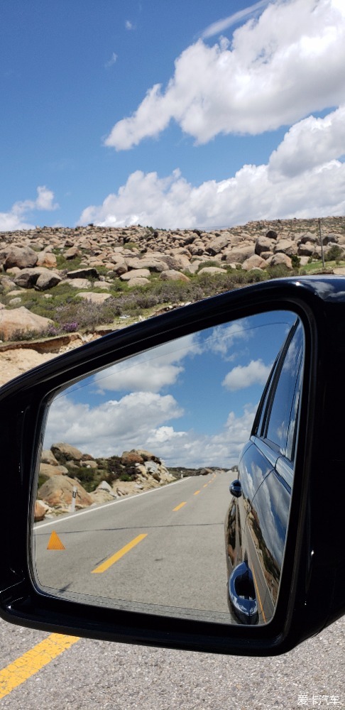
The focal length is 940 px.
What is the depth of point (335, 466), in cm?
35.4
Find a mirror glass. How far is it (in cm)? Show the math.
Pixel: (174, 477)
Opposite edges: (93, 603), (280, 311)
Size in pixels = √((280 - 93)² + (603 - 311)²) = 347 px
True size ≈ 15.5 cm
Distance from the camera = focal length × true size / size in pixels = 940 × 15.5 / 347 = 42.0 cm
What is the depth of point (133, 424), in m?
0.41
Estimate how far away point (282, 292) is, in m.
0.39
